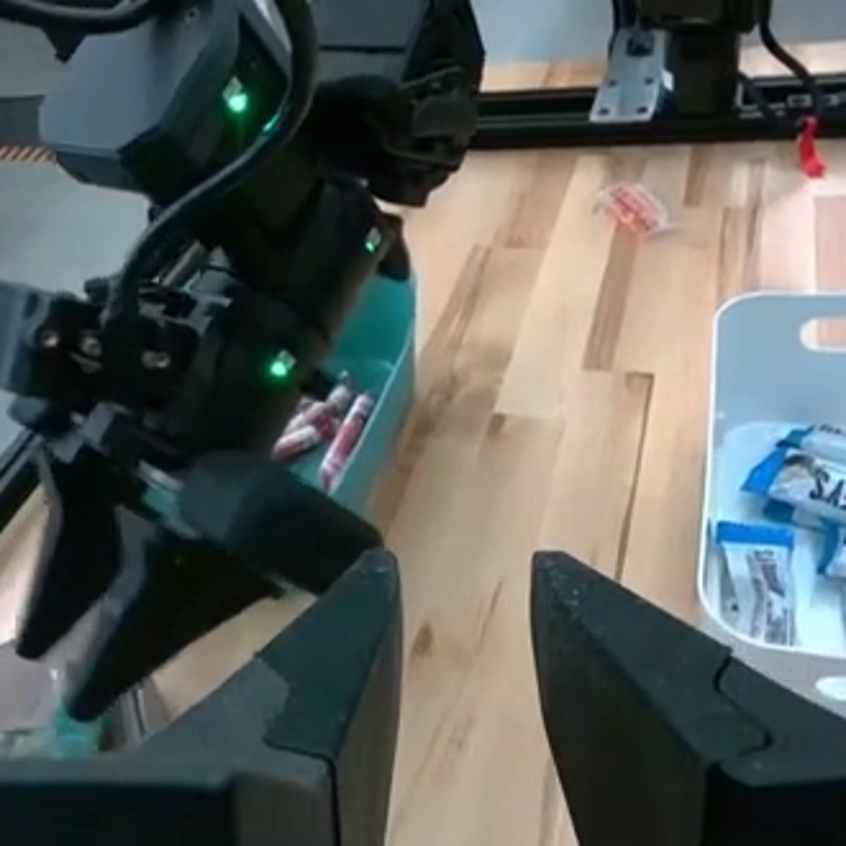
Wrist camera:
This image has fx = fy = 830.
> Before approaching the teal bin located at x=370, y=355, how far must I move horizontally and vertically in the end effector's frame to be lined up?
2.5 cm left, 7.4 cm down
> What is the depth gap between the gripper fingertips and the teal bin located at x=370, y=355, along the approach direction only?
41.8 cm
